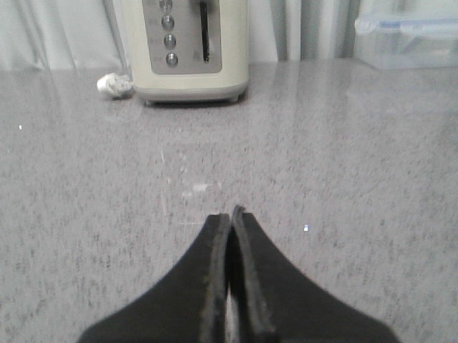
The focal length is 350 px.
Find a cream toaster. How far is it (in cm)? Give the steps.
Pixel: (188, 44)
Opposite edges: (129, 50), (247, 50)
Size in pixels = 247 - 129 = 118 px
Actual size: about 14.1 cm
Depth = focal length * actual size / size in pixels = 350 * 14.1 / 118 = 41.8 cm
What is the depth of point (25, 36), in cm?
64.0
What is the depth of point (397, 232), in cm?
22.2
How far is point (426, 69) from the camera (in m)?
0.57
